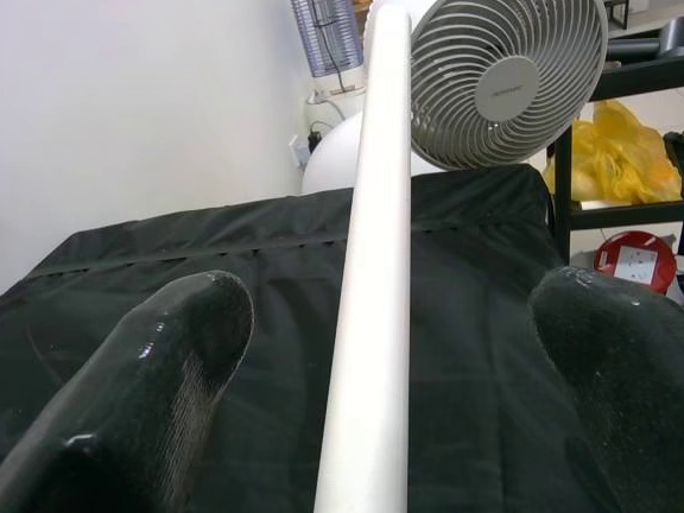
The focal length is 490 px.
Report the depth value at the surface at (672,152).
978 mm
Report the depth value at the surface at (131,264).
540 mm
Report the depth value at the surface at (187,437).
71 mm
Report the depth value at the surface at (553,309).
94 mm
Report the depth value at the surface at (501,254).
413 mm
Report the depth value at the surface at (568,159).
917 mm
